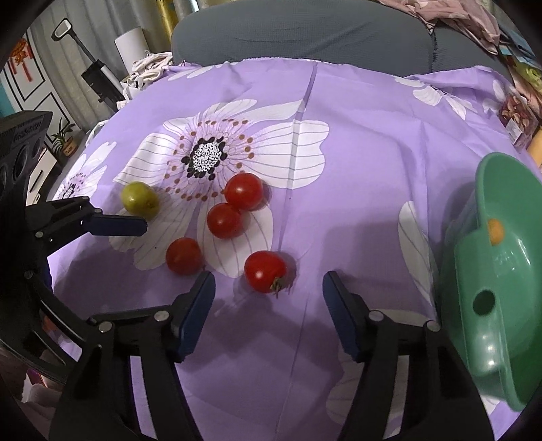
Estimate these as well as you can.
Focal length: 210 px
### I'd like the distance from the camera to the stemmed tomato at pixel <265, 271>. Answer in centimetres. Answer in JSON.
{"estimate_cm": 12.4}

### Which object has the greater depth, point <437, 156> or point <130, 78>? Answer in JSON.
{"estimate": "point <130, 78>"}

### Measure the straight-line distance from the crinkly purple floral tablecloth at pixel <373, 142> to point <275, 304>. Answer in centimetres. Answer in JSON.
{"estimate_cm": 15.8}

